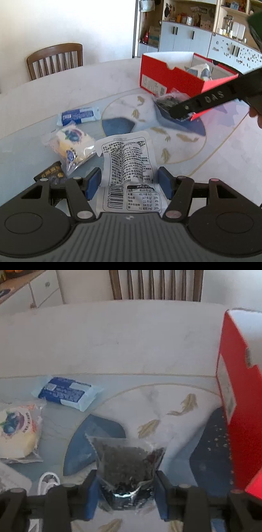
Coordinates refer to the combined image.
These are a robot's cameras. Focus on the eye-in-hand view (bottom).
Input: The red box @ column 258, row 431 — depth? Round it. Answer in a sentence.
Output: The camera sees the red box @ column 258, row 431 at a depth of 18 cm.
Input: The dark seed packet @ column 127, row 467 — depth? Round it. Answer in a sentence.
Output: The camera sees the dark seed packet @ column 127, row 467 at a depth of 13 cm.
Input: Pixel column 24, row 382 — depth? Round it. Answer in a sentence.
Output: The camera sees pixel column 24, row 382 at a depth of 38 cm.
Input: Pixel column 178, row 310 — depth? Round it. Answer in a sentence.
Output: The camera sees pixel column 178, row 310 at a depth of 52 cm.
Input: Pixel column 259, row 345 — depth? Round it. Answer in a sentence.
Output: The camera sees pixel column 259, row 345 at a depth of 30 cm.
